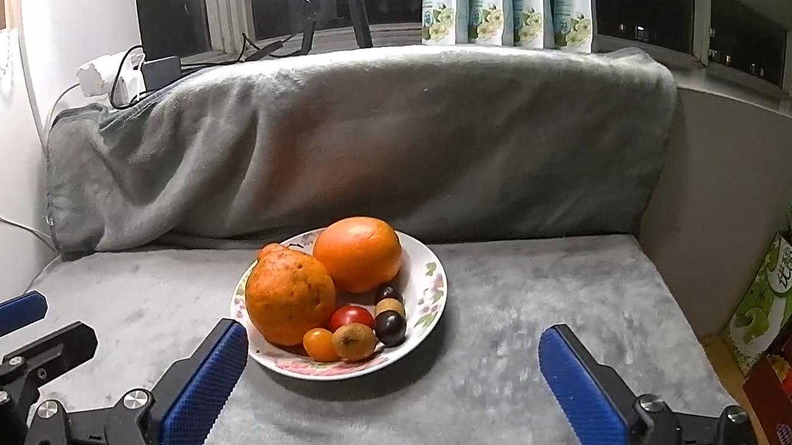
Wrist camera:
Is the bumpy orange @ (x=290, y=296)'s width under 30 mm? Answer: No
Depth of the bumpy orange @ (x=290, y=296) from the viewer? Answer: About 237 mm
Taking depth into account, what's the distance between the smooth round orange @ (x=359, y=253) and the floral plate @ (x=435, y=290)? Answer: About 67 mm
Can you tell how far the grey blanket-draped cushion is from the camera? Answer: About 326 mm
